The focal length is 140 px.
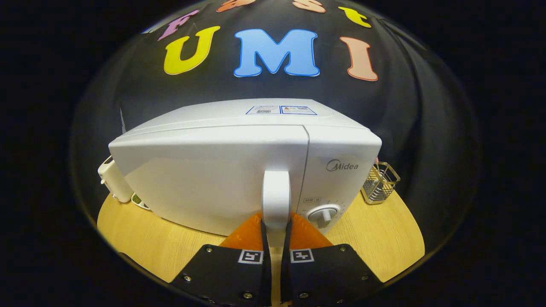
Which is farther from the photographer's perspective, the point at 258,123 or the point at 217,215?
the point at 217,215

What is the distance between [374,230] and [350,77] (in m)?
0.617

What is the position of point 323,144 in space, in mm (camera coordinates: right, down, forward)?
(32, -11, 91)

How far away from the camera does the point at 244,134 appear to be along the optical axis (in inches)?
3.62

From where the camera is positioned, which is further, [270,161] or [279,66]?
[279,66]

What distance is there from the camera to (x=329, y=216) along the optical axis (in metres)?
0.132

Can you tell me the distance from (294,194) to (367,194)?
0.960ft

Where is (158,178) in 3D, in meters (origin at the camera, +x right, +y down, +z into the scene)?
(-0.137, 0.026, 0.116)

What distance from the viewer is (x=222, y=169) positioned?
103mm

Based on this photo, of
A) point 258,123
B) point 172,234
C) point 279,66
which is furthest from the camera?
point 279,66

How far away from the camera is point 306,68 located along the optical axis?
0.426 metres

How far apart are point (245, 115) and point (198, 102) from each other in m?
0.521

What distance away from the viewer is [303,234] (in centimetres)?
9.1

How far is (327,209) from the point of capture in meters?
0.133

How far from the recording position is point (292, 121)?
11.2 cm

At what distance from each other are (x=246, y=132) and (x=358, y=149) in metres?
0.084

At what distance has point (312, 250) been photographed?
0.213ft

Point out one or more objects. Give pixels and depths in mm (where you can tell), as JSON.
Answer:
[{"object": "wooden bench", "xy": [140, 239]}, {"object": "dish", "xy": [139, 201]}, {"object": "label strip", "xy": [283, 110]}, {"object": "control panel", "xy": [337, 179], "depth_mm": 110}]
